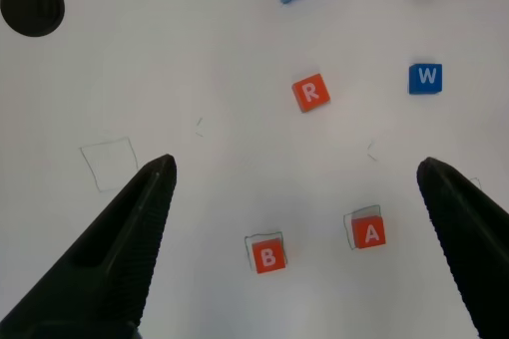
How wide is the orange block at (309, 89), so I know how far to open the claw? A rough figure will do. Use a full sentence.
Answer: From the image, the width of the orange block at (309, 89) is estimated at 3 centimeters.
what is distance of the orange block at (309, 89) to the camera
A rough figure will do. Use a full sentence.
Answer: Along the camera's viewing axis, the orange block at (309, 89) is 33 centimeters out.
